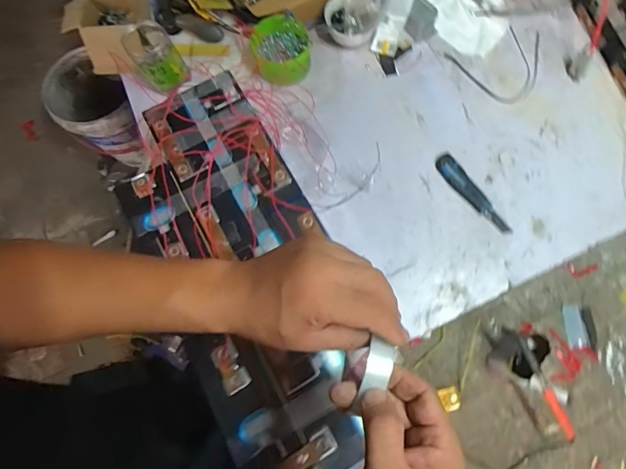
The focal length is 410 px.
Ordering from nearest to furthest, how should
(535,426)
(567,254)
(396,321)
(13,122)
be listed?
(396,321) < (567,254) < (535,426) < (13,122)

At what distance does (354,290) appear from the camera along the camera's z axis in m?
0.310

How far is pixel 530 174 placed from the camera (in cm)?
76.6

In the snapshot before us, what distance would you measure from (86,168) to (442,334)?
149.3 centimetres

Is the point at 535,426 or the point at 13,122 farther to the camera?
the point at 13,122

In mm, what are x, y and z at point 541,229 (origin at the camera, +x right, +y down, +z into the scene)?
(437, -10, 741)

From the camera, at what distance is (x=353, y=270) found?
1.048 ft

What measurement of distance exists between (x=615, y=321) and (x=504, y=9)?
1.149 meters

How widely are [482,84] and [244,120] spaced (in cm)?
54.5

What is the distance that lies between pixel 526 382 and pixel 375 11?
1.207 m

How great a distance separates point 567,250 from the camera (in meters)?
0.730

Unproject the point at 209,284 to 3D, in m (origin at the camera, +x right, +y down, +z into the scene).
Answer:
(-0.082, 0.039, 0.348)

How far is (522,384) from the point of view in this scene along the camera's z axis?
1291mm

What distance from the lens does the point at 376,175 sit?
79.5cm

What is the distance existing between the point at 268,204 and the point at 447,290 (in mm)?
368

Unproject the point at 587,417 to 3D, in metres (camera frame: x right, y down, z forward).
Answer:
(0.881, 0.581, 1.292)

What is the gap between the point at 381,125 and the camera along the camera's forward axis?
0.831m

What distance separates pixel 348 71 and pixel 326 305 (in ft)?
2.318

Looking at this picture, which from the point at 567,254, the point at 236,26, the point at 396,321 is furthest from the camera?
the point at 236,26

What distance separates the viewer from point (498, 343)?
1337mm

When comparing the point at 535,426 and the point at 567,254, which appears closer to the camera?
the point at 567,254

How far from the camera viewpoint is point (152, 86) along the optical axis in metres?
0.838

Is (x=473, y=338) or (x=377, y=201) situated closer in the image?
(x=377, y=201)
